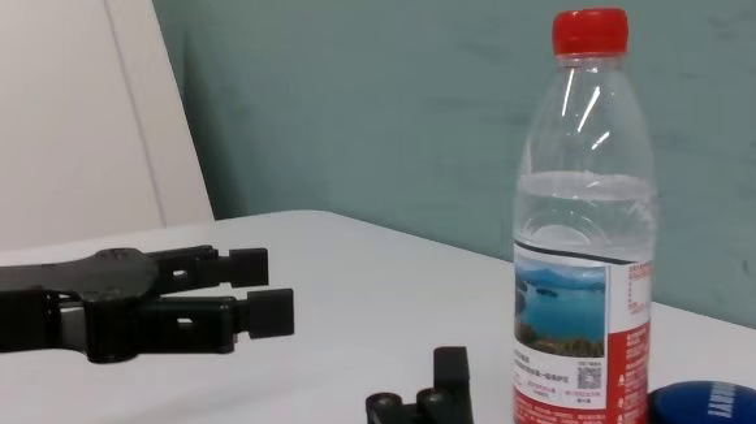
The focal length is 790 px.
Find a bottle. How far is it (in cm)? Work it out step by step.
Location: (586, 200)
Endpoints: (514, 230), (654, 231)
Size in pixels = sqrt((654 - 514)**2 + (231 - 230)**2) = 140 px
Real size ~ 6.0 cm
Depth = focal length * real size / size in pixels = 790 * 6.0 / 140 = 33.9 cm
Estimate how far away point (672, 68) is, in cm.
62.4
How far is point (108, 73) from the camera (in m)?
1.17
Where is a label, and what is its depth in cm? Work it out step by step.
Location: (582, 310)
Endpoints: (514, 344), (649, 348)
Size in pixels = sqrt((649 - 514)**2 + (348 - 344)**2) = 135 px
Real size ~ 6.0 cm
Depth = focal length * real size / size in pixels = 790 * 6.0 / 135 = 35.1 cm
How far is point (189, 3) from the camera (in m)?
1.29
